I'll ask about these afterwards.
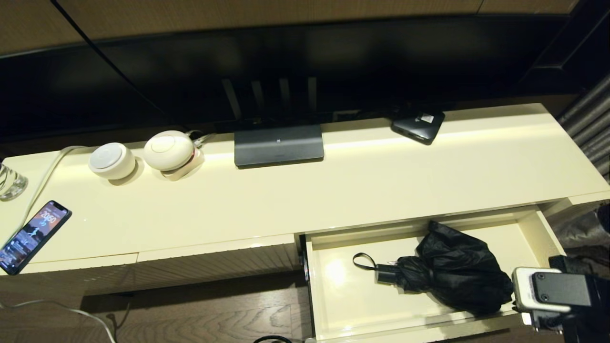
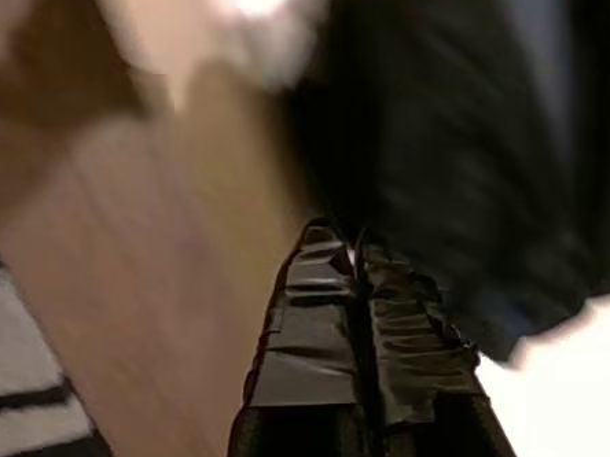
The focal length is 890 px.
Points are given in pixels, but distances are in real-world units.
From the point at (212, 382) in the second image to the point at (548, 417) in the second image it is 0.378 m.
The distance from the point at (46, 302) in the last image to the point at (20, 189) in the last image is 0.091 m.
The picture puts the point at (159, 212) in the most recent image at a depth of 0.641 m.
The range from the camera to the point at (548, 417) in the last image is 0.370 m.
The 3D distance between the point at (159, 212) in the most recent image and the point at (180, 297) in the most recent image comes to 0.071 m.
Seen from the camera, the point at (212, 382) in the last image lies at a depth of 0.702 m.
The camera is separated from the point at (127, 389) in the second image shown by 0.698 m.
